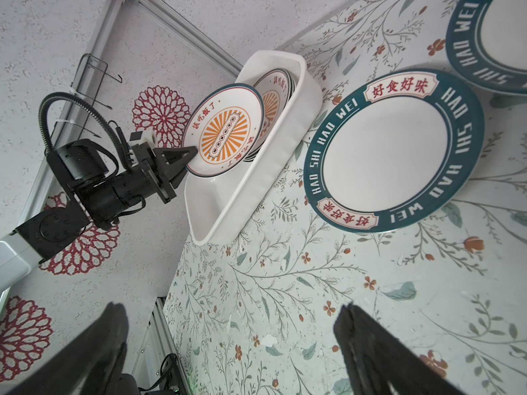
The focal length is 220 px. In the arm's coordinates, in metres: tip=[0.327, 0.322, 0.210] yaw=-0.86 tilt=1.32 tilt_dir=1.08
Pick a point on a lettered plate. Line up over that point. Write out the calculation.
Lettered plate: at (394, 151)
Where the gripper would land: (420, 343)
Gap right in the picture: about 0.054 m (as if seen from straight overhead; perspective puts the point's pixel left of the landing spot)
Gap up in the picture: about 0.161 m
Picture right, in the arm's axes = (cos(yaw), sin(yaw)) = (cos(-0.86), sin(-0.86)) = (0.652, -0.758)
Picture up, in the arm's axes = (-sin(yaw), cos(yaw)) = (0.758, 0.652)
Move = gap right * picture right + gap up * picture up = 0.054 * (0.652, -0.758) + 0.161 * (0.758, 0.652) = (0.157, 0.064) m
New position = tip + move = (0.327, 0.322) + (0.157, 0.064) = (0.484, 0.386) m
Length of the move = sqrt(0.157^2 + 0.064^2) = 0.170 m
Lined up before moving (within 0.02 m)? 0.170 >= 0.02, so no
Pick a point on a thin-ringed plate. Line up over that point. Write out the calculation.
Thin-ringed plate: at (484, 50)
Where the gripper would land: (420, 343)
Gap right in the picture: about 0.151 m
Gap up in the picture: about 0.197 m
Picture right, in the arm's axes = (cos(yaw), sin(yaw)) = (cos(-0.86), sin(-0.86)) = (0.652, -0.758)
Picture up, in the arm's axes = (-sin(yaw), cos(yaw)) = (0.758, 0.652)
Move = gap right * picture right + gap up * picture up = 0.151 * (0.652, -0.758) + 0.197 * (0.758, 0.652) = (0.248, 0.014) m
New position = tip + move = (0.327, 0.322) + (0.248, 0.014) = (0.575, 0.336) m
Length of the move = sqrt(0.248^2 + 0.014^2) = 0.248 m
Lined up before moving (within 0.02 m)? 0.248 >= 0.02, so no
